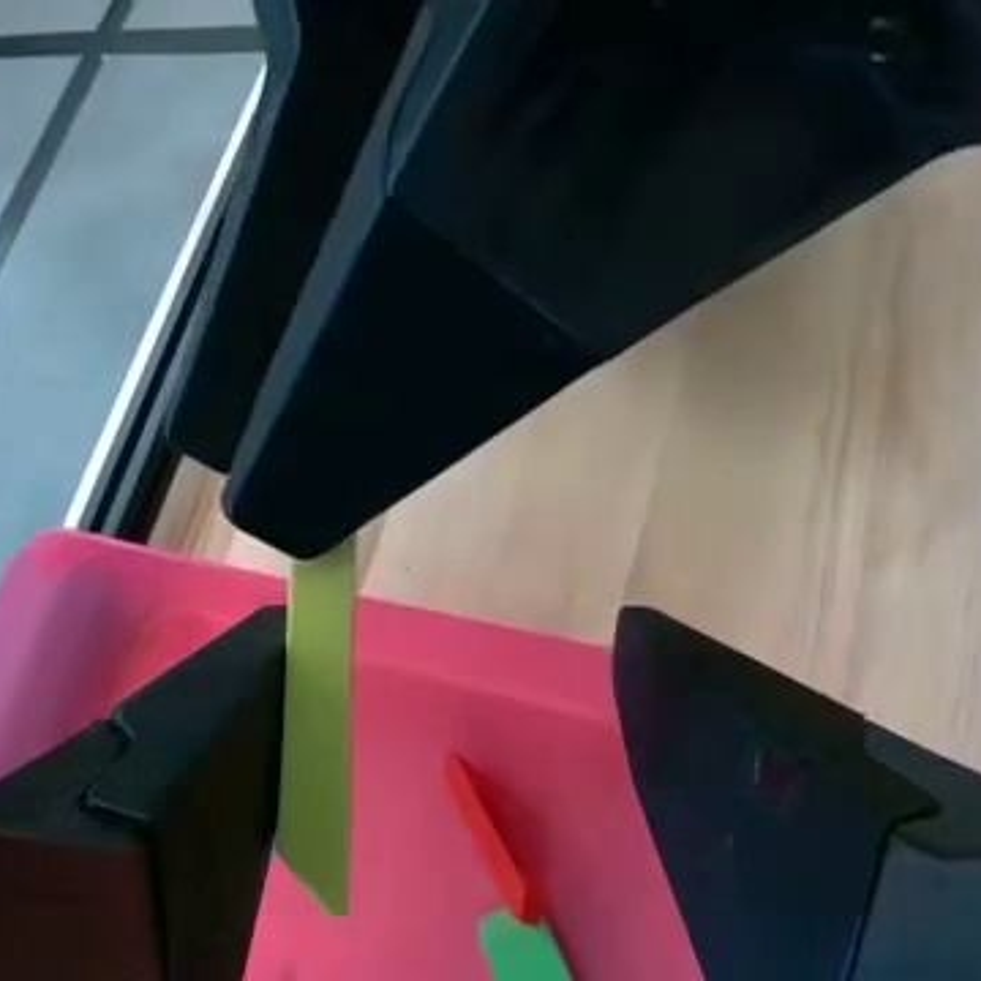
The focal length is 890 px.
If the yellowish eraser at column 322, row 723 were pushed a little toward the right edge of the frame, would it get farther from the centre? no
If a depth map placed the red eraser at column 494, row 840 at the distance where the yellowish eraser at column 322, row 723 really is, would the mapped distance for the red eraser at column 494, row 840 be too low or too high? too low
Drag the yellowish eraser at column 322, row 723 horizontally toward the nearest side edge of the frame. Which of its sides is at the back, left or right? right
